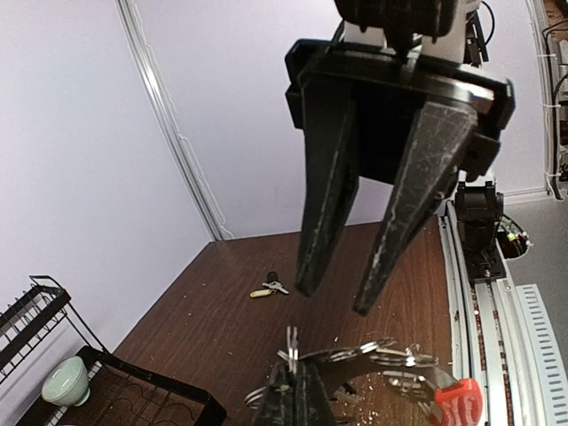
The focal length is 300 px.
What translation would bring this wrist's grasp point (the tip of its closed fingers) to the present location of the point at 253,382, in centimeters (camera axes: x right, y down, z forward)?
(-6.3, 20.0, 32.8)

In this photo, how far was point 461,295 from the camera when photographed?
43.4 centimetres

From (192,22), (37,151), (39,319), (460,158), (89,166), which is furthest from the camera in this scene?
(192,22)

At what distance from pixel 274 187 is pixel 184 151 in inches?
12.48

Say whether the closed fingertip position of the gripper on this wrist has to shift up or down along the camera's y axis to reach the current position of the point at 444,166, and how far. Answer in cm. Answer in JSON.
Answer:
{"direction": "up", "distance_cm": 7.0}

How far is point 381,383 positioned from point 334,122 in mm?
372

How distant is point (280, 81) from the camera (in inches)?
26.99

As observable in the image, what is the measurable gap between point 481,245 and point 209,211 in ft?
2.63

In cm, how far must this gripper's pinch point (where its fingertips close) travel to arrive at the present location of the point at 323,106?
9.5

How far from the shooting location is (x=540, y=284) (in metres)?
0.37

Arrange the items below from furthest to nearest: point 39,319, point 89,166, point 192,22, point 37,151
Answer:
point 192,22, point 89,166, point 37,151, point 39,319

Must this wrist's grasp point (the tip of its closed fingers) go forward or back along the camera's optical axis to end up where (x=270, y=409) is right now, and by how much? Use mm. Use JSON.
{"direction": "back", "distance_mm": 30}

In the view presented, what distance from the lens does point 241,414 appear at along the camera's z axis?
371 mm

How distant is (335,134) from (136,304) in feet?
2.48

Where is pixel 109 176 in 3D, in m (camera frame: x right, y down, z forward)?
(-0.469, -0.118, 0.661)

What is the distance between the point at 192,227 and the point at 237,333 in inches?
18.71

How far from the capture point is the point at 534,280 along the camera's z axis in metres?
0.38

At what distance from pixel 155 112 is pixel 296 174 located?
0.48m

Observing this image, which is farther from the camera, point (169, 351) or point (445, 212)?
point (445, 212)

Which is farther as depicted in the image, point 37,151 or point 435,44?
point 37,151

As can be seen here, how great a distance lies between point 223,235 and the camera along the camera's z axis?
3.289ft

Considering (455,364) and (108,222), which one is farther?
(108,222)

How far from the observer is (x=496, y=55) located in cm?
47.5

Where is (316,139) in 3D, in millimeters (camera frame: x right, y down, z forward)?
(8, -29, 102)

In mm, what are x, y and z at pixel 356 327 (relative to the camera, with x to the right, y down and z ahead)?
(104, 172, 462)

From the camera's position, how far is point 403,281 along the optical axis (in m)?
0.52

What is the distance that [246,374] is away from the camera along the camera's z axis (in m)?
0.44
